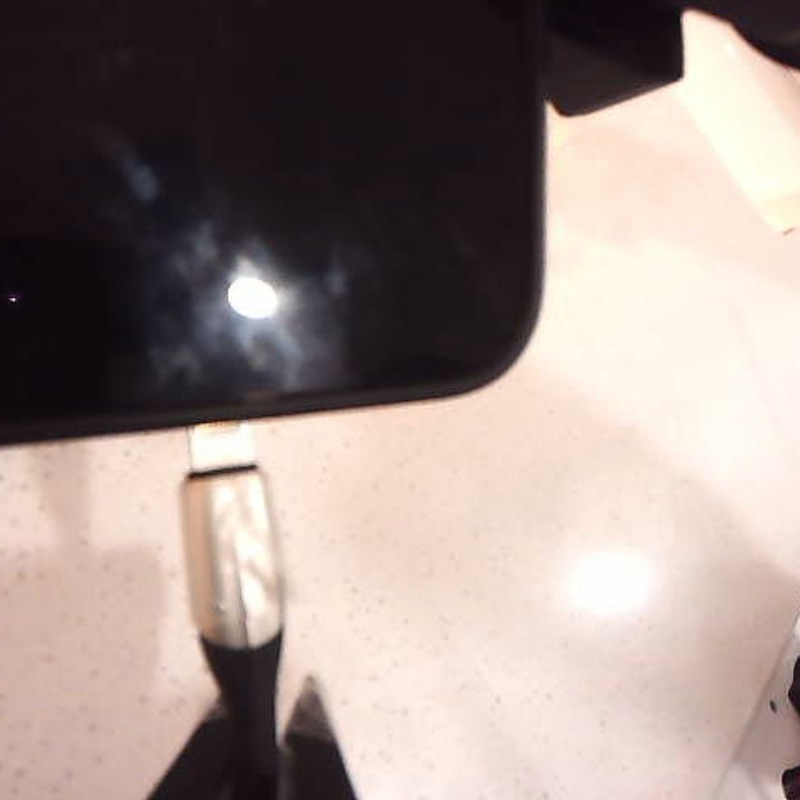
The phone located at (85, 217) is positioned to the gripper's left.
